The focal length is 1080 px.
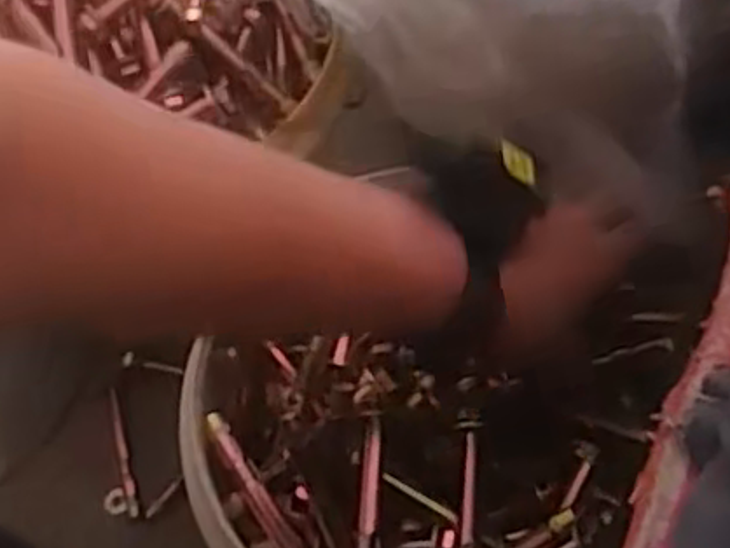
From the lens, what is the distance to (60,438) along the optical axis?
78.4 centimetres

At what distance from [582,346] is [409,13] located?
0.192m

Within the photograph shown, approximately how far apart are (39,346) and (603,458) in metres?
0.445

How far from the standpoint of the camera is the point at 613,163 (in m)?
0.522

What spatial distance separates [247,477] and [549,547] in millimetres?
151

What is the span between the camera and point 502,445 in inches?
21.30

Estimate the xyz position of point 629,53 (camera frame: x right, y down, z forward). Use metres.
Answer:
(0.126, -0.105, 0.499)

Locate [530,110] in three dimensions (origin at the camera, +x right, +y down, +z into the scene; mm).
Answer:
(82, -81, 527)

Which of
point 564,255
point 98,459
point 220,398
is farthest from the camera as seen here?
point 98,459

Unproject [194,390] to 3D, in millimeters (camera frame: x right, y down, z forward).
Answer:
(-85, 58, 551)

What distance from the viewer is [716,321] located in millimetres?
365

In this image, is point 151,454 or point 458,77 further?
point 151,454

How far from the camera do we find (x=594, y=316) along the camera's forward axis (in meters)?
0.555

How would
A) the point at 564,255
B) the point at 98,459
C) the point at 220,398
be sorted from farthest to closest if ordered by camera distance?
1. the point at 98,459
2. the point at 220,398
3. the point at 564,255

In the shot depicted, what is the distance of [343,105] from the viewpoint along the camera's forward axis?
0.657 metres

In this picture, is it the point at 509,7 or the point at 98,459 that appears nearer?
the point at 509,7

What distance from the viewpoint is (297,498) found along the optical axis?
1.763 ft

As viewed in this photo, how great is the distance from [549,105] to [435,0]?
7.6 cm

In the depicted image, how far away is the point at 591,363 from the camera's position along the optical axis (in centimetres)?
55.1

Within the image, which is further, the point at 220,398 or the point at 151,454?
the point at 151,454

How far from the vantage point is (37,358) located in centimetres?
79.8

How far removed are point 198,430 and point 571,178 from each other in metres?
0.225

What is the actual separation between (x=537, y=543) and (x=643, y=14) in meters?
0.252
